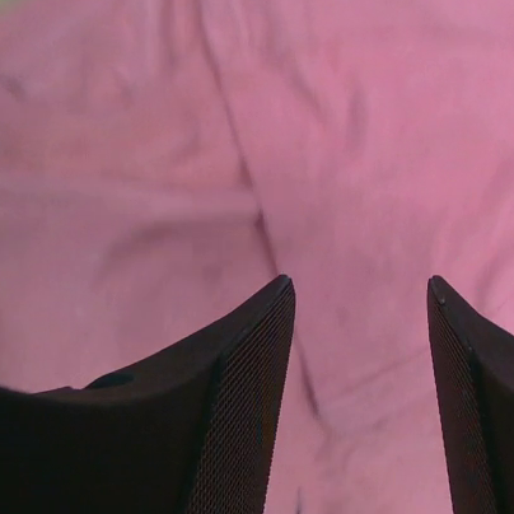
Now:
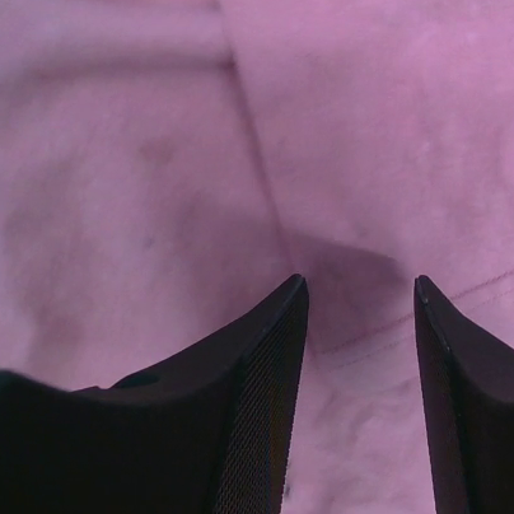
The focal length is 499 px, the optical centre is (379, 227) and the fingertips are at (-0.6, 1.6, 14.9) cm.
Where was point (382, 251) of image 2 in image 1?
[357, 329]
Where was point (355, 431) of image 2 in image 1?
[345, 463]
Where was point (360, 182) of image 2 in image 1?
[339, 284]
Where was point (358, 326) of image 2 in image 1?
[347, 380]
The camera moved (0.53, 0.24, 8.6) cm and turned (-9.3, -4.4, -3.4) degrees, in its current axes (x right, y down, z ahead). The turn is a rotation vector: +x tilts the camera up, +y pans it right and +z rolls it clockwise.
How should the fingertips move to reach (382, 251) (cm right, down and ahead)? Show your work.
Match in image 1: (357, 329)
Lens distortion: small
Corrected for the turn = (357, 329) rotated by (9.3, 4.4, 3.4) degrees = (392, 246)
Shift in x = 392 - 382 = 10 px
Pixels from centre = 392 - 379 = 13 px
Depth = (focal length * move right - pixels from centre * move ahead) / shift = (499 * 0.53 - 13 * 8.6) / 10 = (264.47 - 111.8) / 10 = 152.67 / 10 = 15.3 cm
Right of the camera = (x - centre x) * depth / focal length = (382 - 379) * 15.3 / 499 = 0.1 cm
Down from the camera = (y - centre y) * depth / focal length = (251 - 227) * 15.3 / 499 = 0.7 cm
Offset = (right, down, depth) - fingertips = (0.1, 0.7, 15.3) - (-0.6, 1.6, 14.9) = (0.7, -0.9, 0.4) cm
Would closing now pinch that exact spot? maybe
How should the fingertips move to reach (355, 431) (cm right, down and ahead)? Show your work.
Match in image 1: (345, 463)
Lens distortion: small
Corrected for the turn = (345, 463) rotated by (9.3, 4.4, 3.4) degrees = (374, 369)
Shift in y = 369 - 431 = -62 px
Pixels from centre = 369 - 227 = 142 px
Depth = (focal length * move down - pixels from centre * move ahead) / shift = (499 * 0.24 - 142 * 8.6) / (-62) = (119.76 - 1221.2) / (-62) = -1101.44 / (-62) = 17.8 cm
Right of the camera = (x - centre x) * depth / focal length = (355 - 379) * 17.8 / 499 = -0.9 cm
Down from the camera = (y - centre y) * depth / focal length = (431 - 227) * 17.8 / 499 = 7.3 cm
Offset = (right, down, depth) - fingertips = (-0.9, 7.3, 17.8) - (-0.6, 1.6, 14.9) = (-0.3, 5.7, 2.9) cm
Would closing now pinch that exact spot? no
